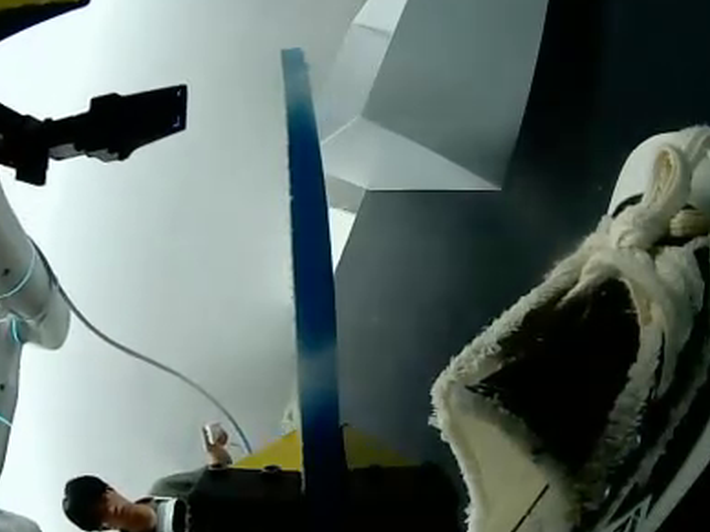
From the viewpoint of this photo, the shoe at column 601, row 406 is 8.8 centimeters away.
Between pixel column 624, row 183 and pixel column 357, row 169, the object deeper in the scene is pixel column 357, row 169.
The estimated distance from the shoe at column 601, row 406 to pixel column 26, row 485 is 271.9 centimeters.
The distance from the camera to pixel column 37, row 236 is 124.6 centimeters.
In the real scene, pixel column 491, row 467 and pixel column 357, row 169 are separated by 42.5 centimeters, point to point.
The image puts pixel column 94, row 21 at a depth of 110.5 centimeters.
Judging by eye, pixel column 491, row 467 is 14.0 centimeters from the camera.
